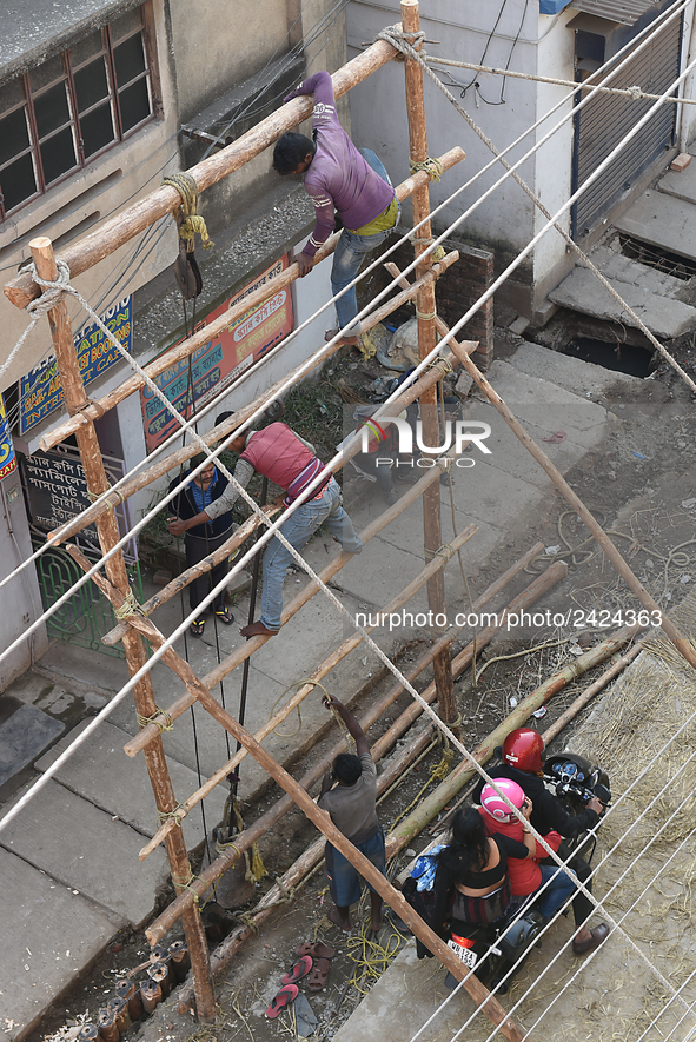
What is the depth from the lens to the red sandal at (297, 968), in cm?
1443.0
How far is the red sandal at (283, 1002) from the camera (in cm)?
1420.3
